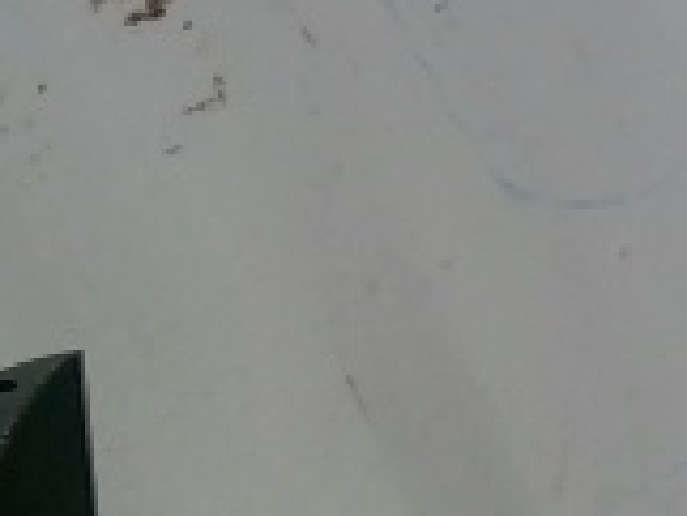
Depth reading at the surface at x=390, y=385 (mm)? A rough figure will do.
Approximately 258 mm
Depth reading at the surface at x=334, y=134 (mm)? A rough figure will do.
Approximately 272 mm
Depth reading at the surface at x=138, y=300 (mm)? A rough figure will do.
Approximately 264 mm
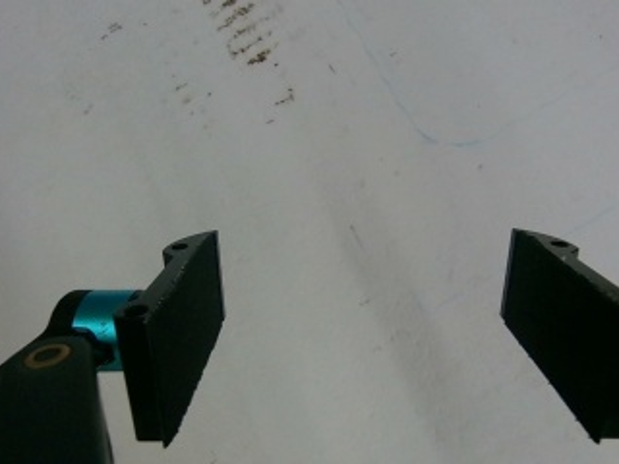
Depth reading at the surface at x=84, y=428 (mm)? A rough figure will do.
Approximately 50 mm
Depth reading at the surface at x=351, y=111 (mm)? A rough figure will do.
Approximately 261 mm
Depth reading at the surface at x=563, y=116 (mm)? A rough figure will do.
Approximately 247 mm
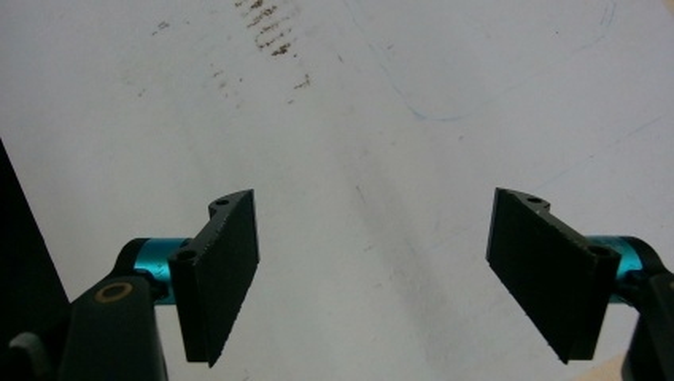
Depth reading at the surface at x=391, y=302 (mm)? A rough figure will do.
Approximately 247 mm
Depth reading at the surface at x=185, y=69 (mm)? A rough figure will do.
Approximately 277 mm
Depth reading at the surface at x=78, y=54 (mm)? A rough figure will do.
Approximately 286 mm
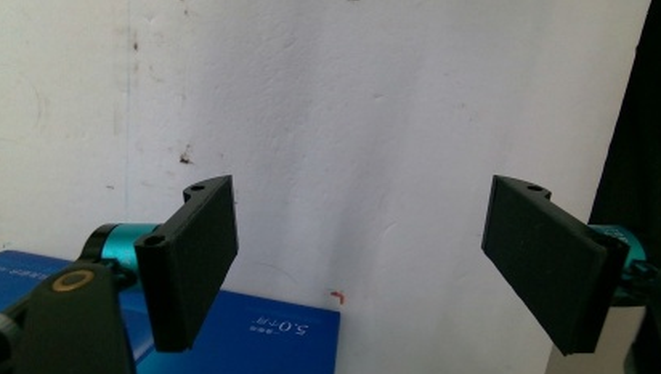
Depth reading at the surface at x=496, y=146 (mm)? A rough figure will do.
Approximately 210 mm
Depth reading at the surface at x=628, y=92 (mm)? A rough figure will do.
Approximately 210 mm
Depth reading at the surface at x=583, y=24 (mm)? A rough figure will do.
Approximately 195 mm
